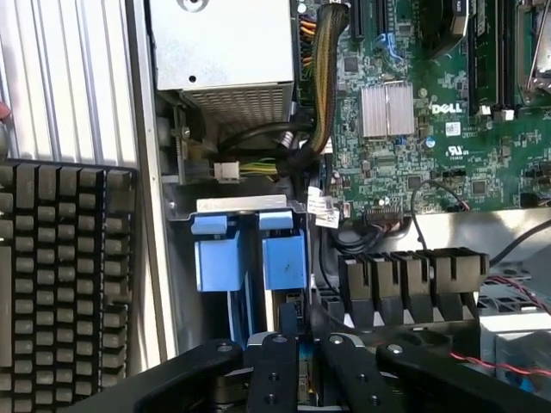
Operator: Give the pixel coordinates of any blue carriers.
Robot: x=250, y=249
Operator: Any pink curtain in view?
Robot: No
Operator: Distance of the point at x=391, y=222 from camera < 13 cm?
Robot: No
